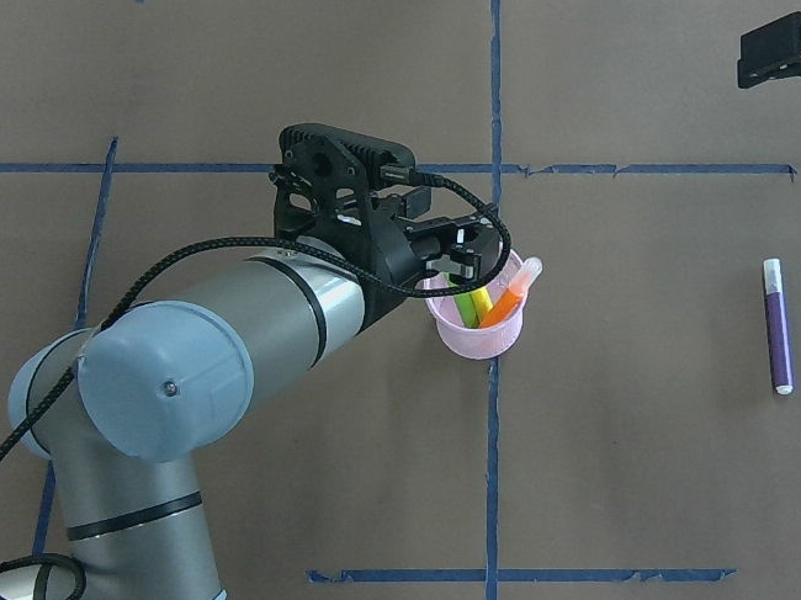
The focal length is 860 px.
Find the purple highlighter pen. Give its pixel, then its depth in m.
(780, 336), 0.828 m
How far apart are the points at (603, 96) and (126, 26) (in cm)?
53.3
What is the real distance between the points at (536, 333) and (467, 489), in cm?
16.0
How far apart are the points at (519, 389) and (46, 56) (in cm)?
63.3
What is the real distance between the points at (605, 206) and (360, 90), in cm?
29.4
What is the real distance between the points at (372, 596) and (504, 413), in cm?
19.7
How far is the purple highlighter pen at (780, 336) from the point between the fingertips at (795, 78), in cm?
27.6
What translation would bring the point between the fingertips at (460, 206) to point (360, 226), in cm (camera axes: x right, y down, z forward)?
-5.0, 2.5, -17.3
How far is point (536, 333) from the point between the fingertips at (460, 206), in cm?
18.7
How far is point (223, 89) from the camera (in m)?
0.932
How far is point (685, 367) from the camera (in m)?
0.825
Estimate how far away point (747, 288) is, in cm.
85.5
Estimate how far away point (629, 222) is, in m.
0.880
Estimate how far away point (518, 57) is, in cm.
94.6
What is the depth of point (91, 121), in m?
0.910
